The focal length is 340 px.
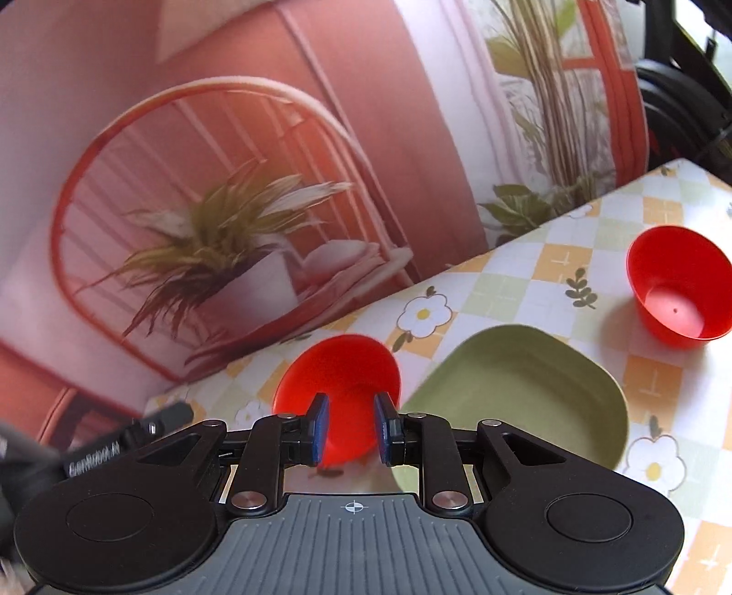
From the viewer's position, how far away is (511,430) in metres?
0.084

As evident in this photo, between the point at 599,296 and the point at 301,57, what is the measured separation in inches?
14.34

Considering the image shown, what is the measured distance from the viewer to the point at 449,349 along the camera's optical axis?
1.007 ft

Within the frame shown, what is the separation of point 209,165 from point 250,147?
0.157 feet

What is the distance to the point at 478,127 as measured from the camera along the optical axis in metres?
0.364

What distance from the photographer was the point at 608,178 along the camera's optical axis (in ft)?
1.390

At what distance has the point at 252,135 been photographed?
0.306 m

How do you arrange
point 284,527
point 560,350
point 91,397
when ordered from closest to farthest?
1. point 284,527
2. point 560,350
3. point 91,397

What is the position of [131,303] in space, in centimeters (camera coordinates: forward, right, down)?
(38.5, -28.8, -2.1)

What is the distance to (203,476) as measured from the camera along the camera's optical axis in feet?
0.212

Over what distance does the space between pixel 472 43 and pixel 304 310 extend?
425 mm

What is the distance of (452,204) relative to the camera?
437mm

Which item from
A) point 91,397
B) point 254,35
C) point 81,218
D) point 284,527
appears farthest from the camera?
point 91,397

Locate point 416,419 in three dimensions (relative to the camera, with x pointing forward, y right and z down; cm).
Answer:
(9.8, 2.0, 3.0)

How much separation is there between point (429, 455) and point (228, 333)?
0.461 meters

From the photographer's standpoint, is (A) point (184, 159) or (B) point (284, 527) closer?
(B) point (284, 527)

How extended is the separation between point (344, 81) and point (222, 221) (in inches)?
8.20

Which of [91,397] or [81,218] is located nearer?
[81,218]

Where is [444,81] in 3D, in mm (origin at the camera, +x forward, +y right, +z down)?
(314, 108, -276)

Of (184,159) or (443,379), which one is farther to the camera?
(184,159)

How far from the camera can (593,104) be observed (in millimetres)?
339

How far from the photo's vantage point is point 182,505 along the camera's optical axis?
51 mm

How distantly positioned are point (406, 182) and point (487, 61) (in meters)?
0.199
